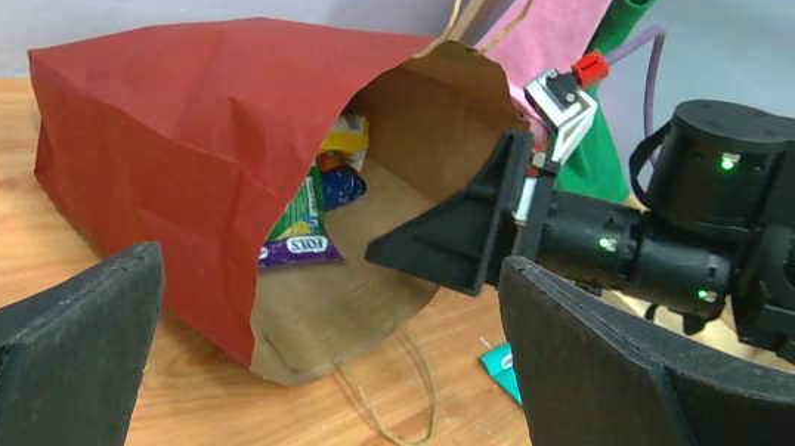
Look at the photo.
Right now, the teal packet located at column 497, row 362 is 432 millimeters from the gripper tips.
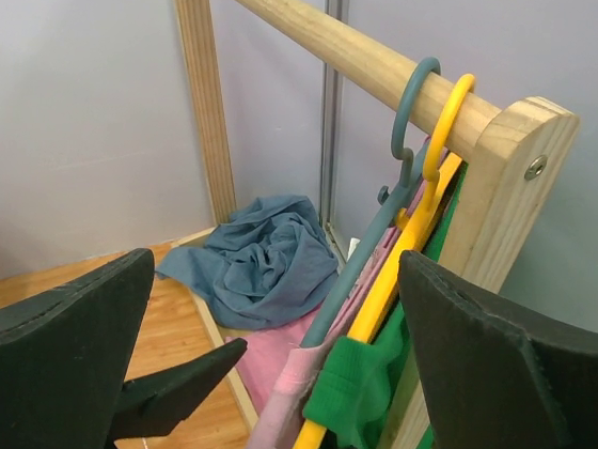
Right now, the rack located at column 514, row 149 is 104 millimeters from the gripper tips.
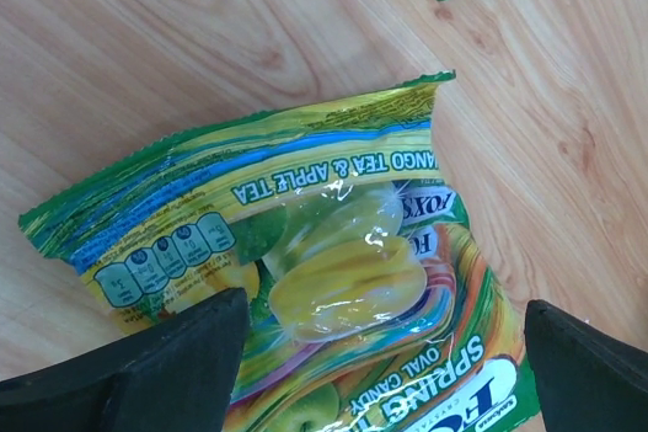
Right now, the green packet located at column 384, row 372 is 25 millimeters from the gripper tips.
